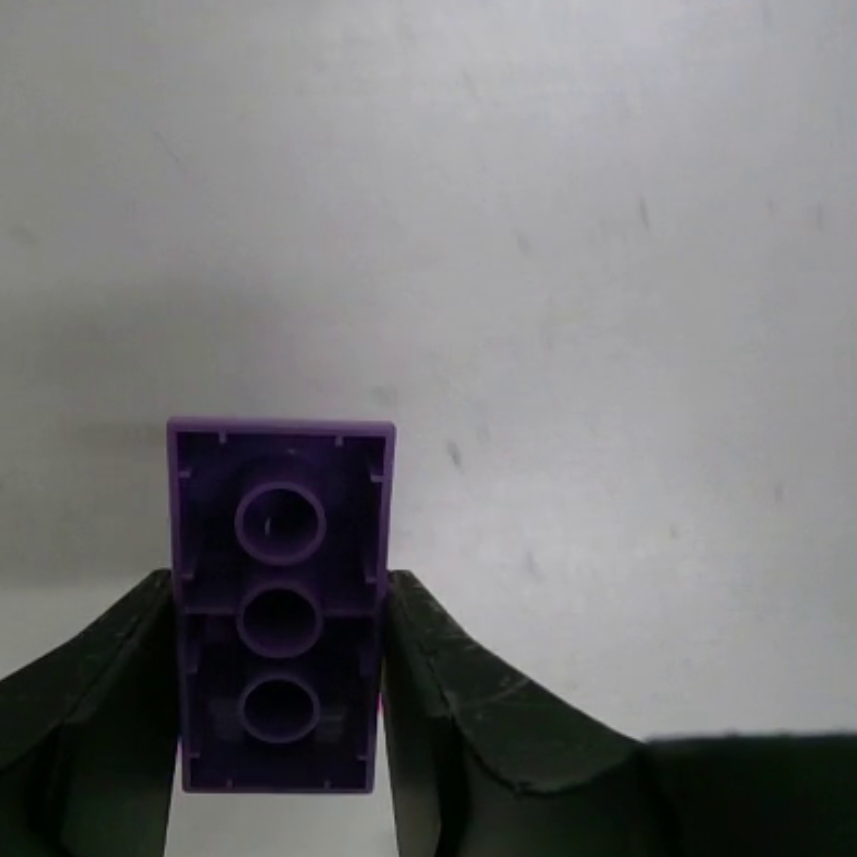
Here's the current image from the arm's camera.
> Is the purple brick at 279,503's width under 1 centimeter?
No
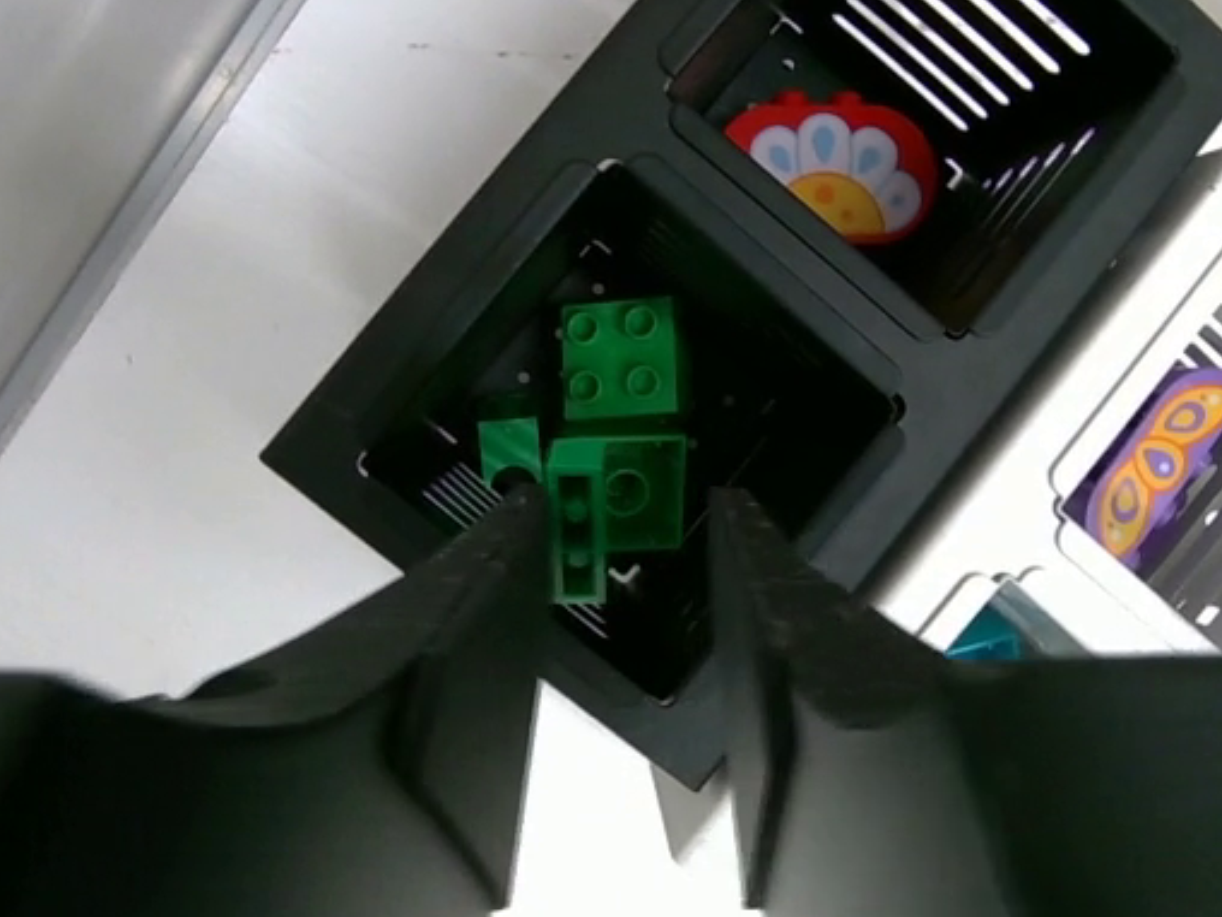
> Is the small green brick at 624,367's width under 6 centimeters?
Yes
